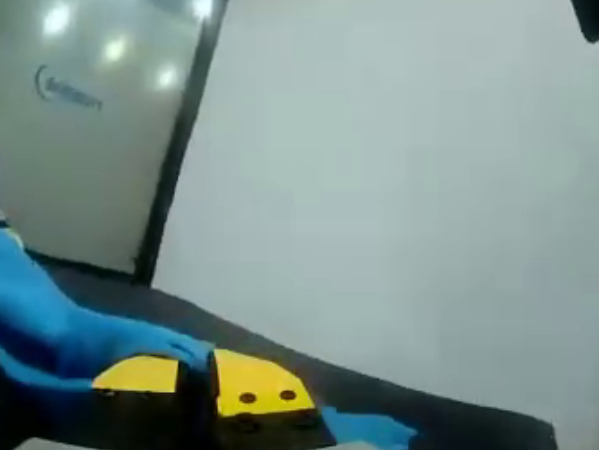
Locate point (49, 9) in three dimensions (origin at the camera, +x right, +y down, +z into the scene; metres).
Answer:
(-0.721, -0.641, 0.812)

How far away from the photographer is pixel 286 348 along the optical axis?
87.2 centimetres

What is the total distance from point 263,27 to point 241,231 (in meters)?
0.707

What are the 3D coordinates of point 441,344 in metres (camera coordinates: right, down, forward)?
(0.299, 0.246, 0.714)

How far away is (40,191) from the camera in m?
0.930

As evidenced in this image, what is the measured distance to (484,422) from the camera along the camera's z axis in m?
0.517

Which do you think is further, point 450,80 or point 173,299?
point 173,299

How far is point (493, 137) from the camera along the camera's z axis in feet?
2.370

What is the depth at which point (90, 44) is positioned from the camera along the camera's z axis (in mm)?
953

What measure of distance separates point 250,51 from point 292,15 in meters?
0.195

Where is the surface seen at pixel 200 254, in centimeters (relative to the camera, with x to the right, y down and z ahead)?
(-30.1, 9.4, 114.0)

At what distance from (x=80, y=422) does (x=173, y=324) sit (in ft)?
2.537

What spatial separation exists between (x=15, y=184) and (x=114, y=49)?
0.547 meters

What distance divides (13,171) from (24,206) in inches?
4.35

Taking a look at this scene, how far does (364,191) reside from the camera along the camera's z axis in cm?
87.9

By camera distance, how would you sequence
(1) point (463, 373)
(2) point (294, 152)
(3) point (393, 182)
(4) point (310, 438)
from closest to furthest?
(4) point (310, 438) < (1) point (463, 373) < (3) point (393, 182) < (2) point (294, 152)

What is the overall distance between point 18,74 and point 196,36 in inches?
28.14

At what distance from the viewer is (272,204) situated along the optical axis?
1.024 m

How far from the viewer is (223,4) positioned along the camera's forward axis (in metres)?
1.326

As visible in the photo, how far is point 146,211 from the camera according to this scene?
1.252m

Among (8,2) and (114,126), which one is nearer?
(8,2)

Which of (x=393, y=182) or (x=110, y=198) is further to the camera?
(x=110, y=198)

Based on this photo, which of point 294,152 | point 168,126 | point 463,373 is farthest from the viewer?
point 168,126
